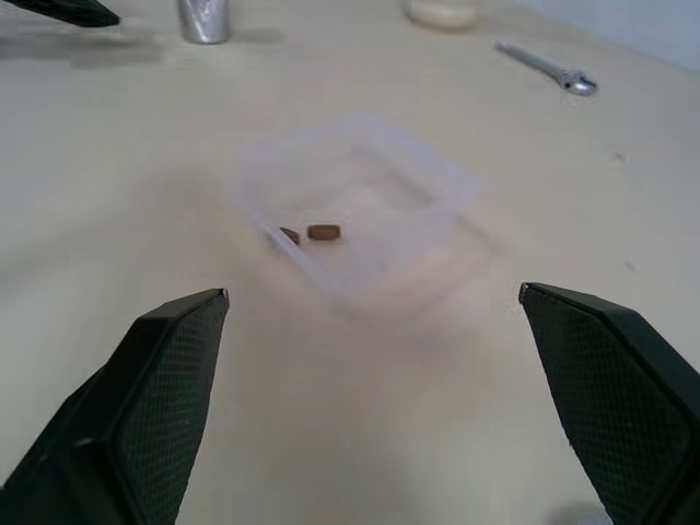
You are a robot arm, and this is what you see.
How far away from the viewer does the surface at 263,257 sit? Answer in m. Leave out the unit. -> 0.226
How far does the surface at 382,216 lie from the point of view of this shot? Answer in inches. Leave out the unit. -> 10.3
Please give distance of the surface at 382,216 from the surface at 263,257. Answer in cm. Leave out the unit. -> 7.9
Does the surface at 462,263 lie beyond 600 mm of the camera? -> no
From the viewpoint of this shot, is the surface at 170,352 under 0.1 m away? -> yes
